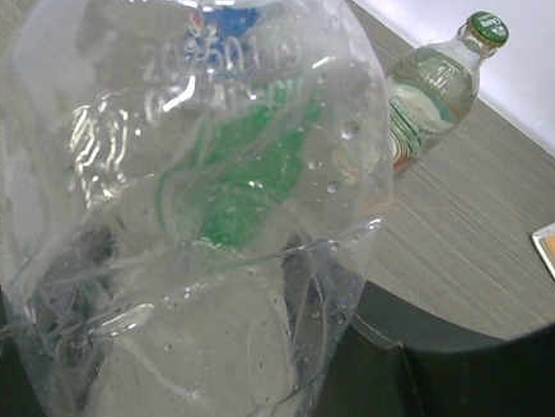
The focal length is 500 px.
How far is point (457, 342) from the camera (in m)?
0.07
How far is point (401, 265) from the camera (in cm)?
41.0
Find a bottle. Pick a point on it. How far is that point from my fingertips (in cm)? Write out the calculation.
Where the fingertips would meet: at (197, 241), depth ~ 14.9 cm
Bottle: at (432, 82), depth ~ 34.5 cm
Forward = object depth - fingertip depth = 34.5 - 14.9 = 19.6 cm
Right of the fingertips ~ 16.0 cm
Down from the fingertips ~ -8.6 cm
Distance = sqrt(forward**2 + right**2 + down**2) = sqrt(19.6**2 + 16.0**2 + (-8.6)**2) = 26.7 cm
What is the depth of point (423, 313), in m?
0.09
